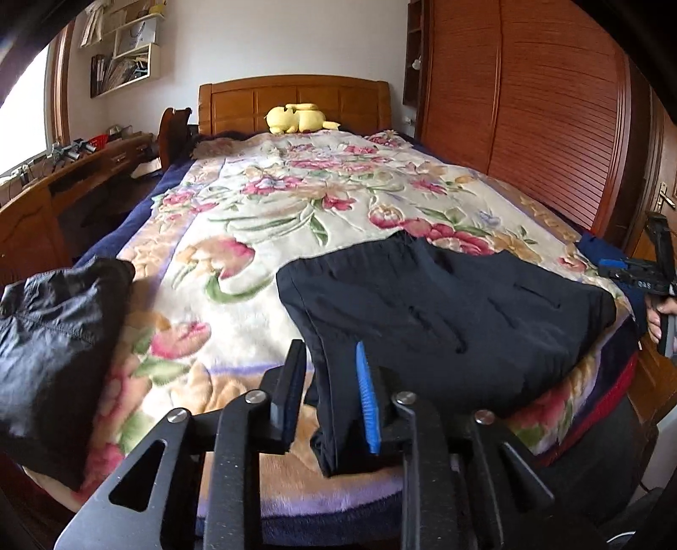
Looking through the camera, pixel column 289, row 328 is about 301 millimetres away.
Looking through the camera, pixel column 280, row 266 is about 398 millimetres away.
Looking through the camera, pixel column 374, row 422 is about 71 millimetres away.
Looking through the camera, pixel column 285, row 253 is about 435 millimetres away.
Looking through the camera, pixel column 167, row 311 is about 307 millimetres away.
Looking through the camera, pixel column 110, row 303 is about 257 millimetres away.
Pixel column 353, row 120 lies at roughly 1605 millimetres from the camera.
